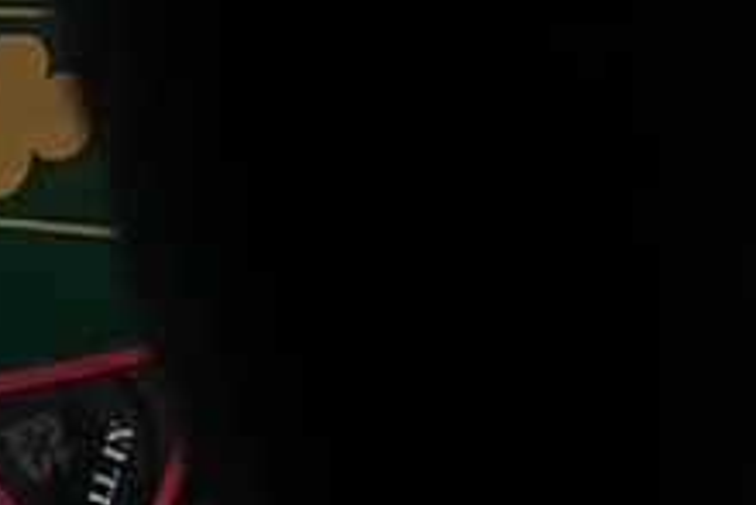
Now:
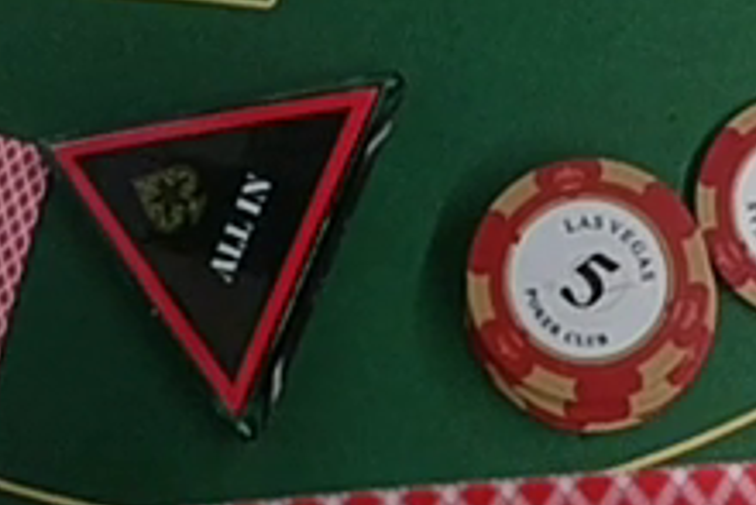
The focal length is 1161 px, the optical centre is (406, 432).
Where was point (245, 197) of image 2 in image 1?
[110, 445]
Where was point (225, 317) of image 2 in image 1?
out of view
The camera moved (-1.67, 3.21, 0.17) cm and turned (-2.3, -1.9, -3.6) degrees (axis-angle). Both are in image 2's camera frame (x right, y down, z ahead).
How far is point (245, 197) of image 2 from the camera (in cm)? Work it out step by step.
Same point in image 1: (110, 445)
Lens distortion: small
Without the rotation = (110, 445) rotated by (2.3, 1.9, 3.6) degrees = (152, 381)
Disparity in y = 381 - 197 = 184 px
Pixels from centre = 381 - 432 = -51 px
Depth = (focal length * move down - pixels from centre * move ahead) / disparity = (1161 * 3.21 - (-51) * 0.17) / 184 = (3726.81 - (-8.67)) / 184 = 3735.48 / 184 = 20.3 cm
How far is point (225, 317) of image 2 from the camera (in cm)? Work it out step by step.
Same point in image 1: out of view, so can't triangulate
Estimated depth: about 19.9 cm
